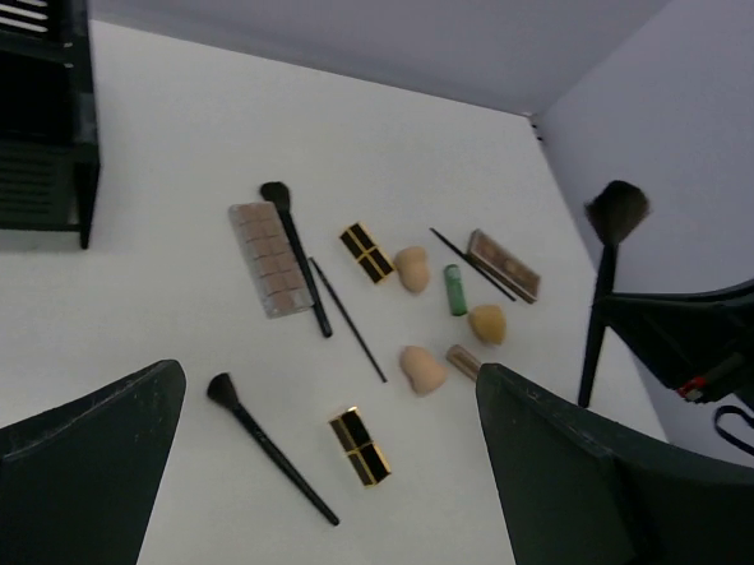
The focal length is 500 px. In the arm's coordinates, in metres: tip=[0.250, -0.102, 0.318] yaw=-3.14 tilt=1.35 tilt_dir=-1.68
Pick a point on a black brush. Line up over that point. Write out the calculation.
Black brush: pixel (615, 213)
Going straight down, the gripper lands at: (162, 481)
Offset right in the picture: about 0.252 m
Offset up in the picture: about 0.178 m
Picture right, in the arm's axes = (cos(yaw), sin(yaw)) = (cos(-3.14), sin(-3.14)) = (-1.000, -0.002)
Picture up, in the arm's axes = (-sin(yaw), cos(yaw)) = (0.002, -1.000)
Move = offset right * picture right + offset up * picture up = 0.252 * (-1.000, -0.002) + 0.178 * (0.002, -1.000) = (-0.252, -0.179) m
New position = tip + move = (0.250, -0.102) + (-0.252, -0.179) = (-0.002, -0.281) m
Length of the move = sqrt((-0.252)^2 + (-0.179)^2) = 0.309 m
Lined up already (within 0.02 m)? 0.309 >= 0.02, so no
